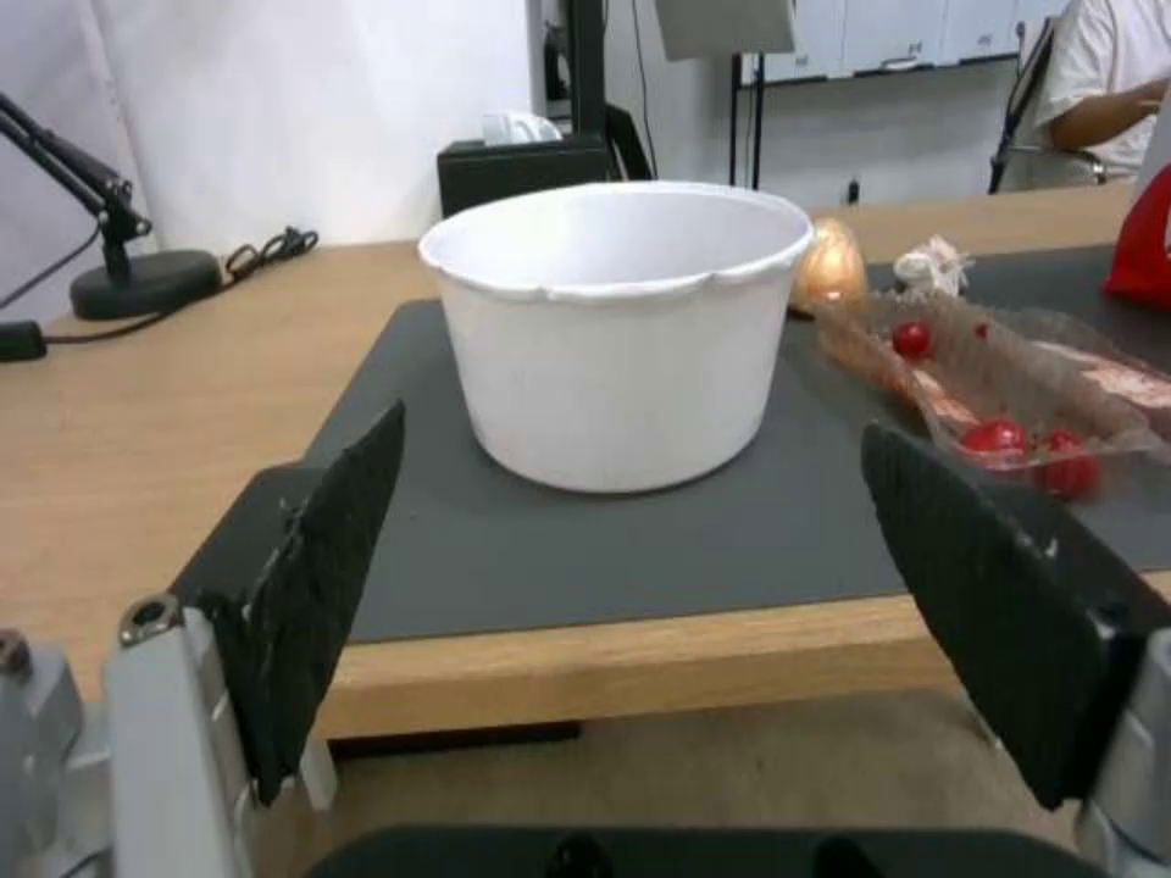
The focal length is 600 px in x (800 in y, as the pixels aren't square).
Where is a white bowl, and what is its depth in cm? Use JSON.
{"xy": [616, 329], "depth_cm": 27.9}
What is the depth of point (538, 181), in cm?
70.1
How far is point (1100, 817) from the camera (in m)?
0.07
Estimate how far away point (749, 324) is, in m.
0.30
